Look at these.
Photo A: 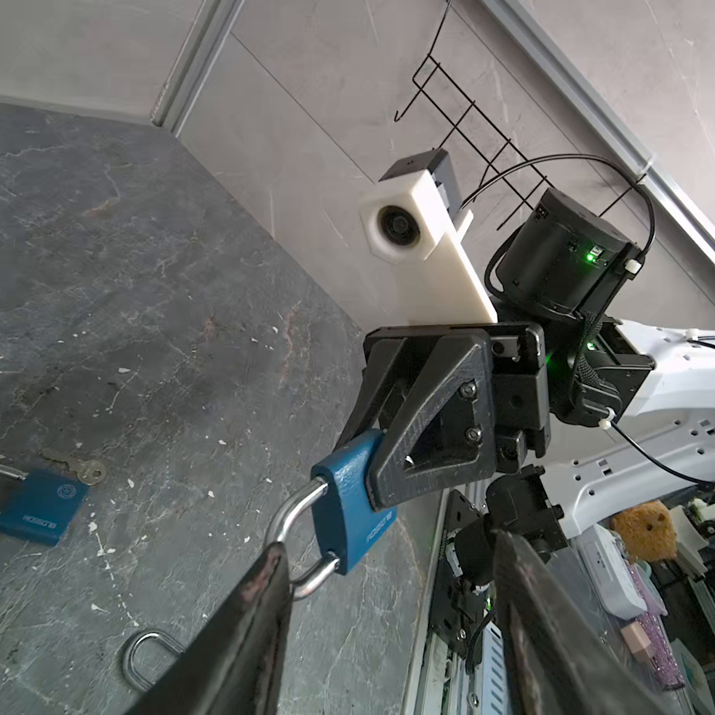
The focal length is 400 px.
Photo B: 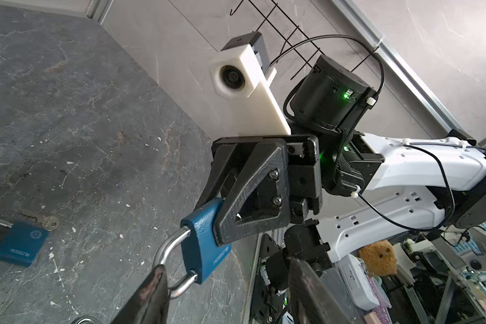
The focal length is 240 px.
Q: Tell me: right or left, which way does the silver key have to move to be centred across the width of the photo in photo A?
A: right
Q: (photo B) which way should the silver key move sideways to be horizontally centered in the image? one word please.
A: right
